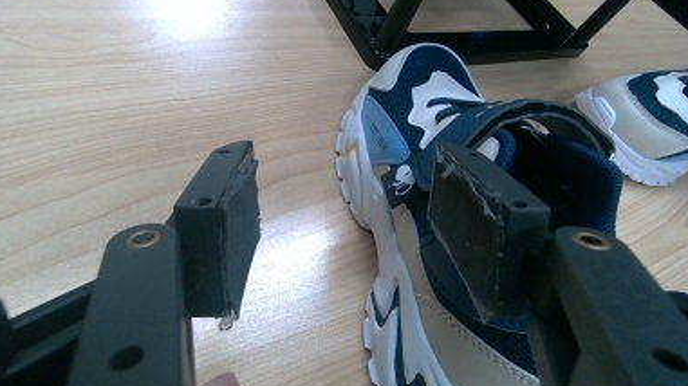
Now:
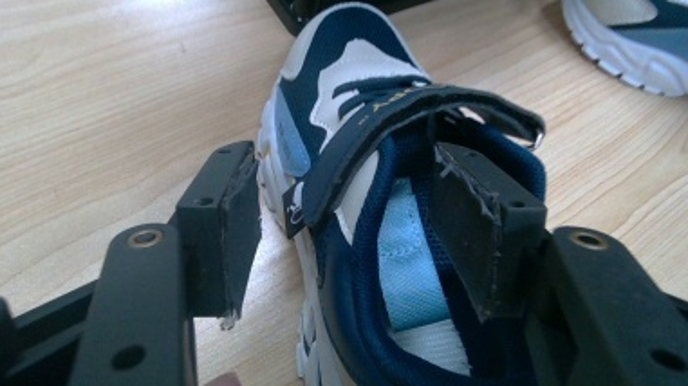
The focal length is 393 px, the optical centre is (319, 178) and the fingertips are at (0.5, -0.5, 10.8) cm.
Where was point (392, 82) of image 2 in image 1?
[475, 103]
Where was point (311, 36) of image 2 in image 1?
[403, 61]
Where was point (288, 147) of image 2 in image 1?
[383, 140]
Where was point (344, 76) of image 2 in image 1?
[434, 93]
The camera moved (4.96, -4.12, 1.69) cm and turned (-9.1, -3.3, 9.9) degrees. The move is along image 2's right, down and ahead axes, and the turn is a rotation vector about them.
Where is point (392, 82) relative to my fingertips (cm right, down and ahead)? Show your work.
In image 1: (475, 103)
Lens distortion: small
With the camera's turn undone = (475, 103) rotated by (9.1, 3.3, -9.9) degrees = (488, 3)
Shift in x = 488 − 392 = 96 px
Pixels from centre = 488 − 319 = 169 px
Depth = (focal length × move right − pixels from centre × move ahead) ÷ shift = (393 × 4.96 − 169 × 1.69) ÷ 96 = (1949.28 − 285.61) ÷ 96 = 1663.67 ÷ 96 = 17.3 cm
Right of the camera = (x − centre x) × depth ÷ focal length = (392 − 319) × 17.3 ÷ 393 = 3.2 cm
Down from the camera = (y − centre y) × depth ÷ focal length = (82 − 178) × 17.3 ÷ 393 = -4.2 cm
From the fingertips = (right, down, depth) − fingertips = (3.2, -4.2, 17.3) − (0.5, -0.5, 10.8) = (2.7, -3.7, 6.5) cm
If I closed now, would that point be between the fingertips? no
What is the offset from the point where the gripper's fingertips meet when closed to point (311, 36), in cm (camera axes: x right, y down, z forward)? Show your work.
In image 1: (403, 61)
Lens distortion: small
With the camera's turn undone = (403, 61) rotated by (9.1, 3.3, -9.9) degrees = (404, -29)
Shift in x = 404 − 311 = 93 px
Pixels from centre = 404 − 319 = 85 px
Depth = (focal length × move right − pixels from centre × move ahead) ÷ shift = (393 × 4.96 − 85 × 1.69) ÷ 93 = (1949.28 − 143.65) ÷ 93 = 1805.63 ÷ 93 = 19.4 cm
Right of the camera = (x − centre x) × depth ÷ focal length = (311 − 319) × 19.4 ÷ 393 = -0.4 cm
Down from the camera = (y − centre y) × depth ÷ focal length = (36 − 178) × 19.4 ÷ 393 = -7.0 cm
From the fingertips = (right, down, depth) − fingertips = (-0.4, -7.0, 19.4) − (0.5, -0.5, 10.8) = (-0.9, -6.5, 8.6) cm
If I closed now, would that point be between the fingertips? no
